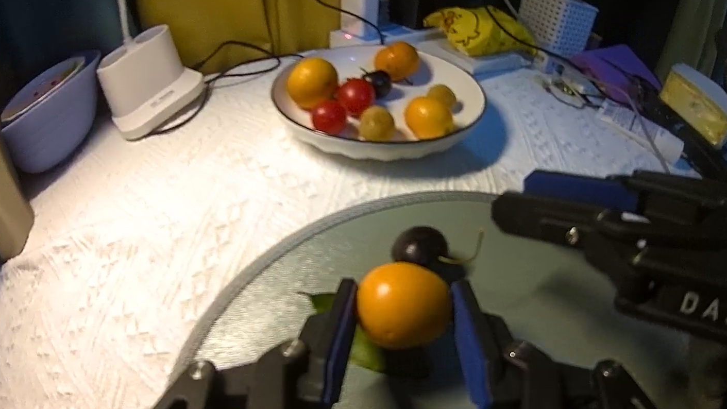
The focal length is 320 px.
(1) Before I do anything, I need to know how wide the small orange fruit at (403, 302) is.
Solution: About 34 mm
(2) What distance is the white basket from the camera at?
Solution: About 360 mm
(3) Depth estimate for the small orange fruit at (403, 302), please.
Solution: About 104 mm
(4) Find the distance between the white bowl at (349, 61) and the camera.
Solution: About 290 mm
